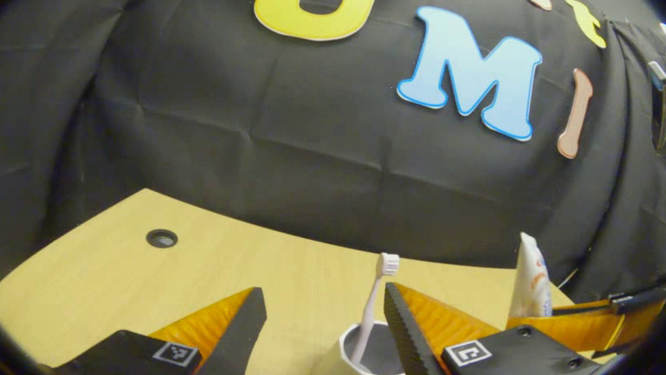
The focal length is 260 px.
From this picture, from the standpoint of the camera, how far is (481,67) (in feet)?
1.754

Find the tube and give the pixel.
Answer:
(531, 278)

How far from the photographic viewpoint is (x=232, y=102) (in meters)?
0.561

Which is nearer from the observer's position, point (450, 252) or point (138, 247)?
point (138, 247)

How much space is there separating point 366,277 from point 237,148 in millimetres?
445

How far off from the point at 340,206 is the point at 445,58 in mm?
513

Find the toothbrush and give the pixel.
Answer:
[365, 327]

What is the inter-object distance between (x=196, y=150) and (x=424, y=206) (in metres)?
0.617

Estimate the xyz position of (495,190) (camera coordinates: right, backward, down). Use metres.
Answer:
(0.474, -0.645, 0.016)

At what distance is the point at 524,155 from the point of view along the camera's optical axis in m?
0.605

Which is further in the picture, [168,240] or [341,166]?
[341,166]

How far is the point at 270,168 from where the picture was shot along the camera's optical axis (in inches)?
24.28

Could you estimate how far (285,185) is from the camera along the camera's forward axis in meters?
0.631

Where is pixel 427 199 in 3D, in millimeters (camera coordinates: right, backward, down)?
(249, -650, 38)

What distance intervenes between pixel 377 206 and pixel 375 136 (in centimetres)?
19.8

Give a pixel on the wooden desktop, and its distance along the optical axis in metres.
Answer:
(127, 297), 0.238 metres

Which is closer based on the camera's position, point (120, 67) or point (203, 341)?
point (203, 341)

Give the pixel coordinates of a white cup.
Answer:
(343, 372)

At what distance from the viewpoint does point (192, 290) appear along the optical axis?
31.0cm

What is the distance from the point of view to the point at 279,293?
375 millimetres

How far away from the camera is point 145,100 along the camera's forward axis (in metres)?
0.523
